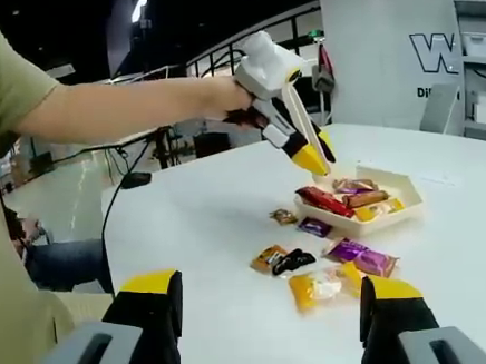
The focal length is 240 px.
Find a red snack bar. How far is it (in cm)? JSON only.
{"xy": [324, 199], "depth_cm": 34.2}
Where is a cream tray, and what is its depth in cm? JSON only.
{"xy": [405, 184], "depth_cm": 36.9}
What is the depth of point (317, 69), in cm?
252.3
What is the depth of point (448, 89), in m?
1.14
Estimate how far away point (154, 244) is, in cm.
31.7
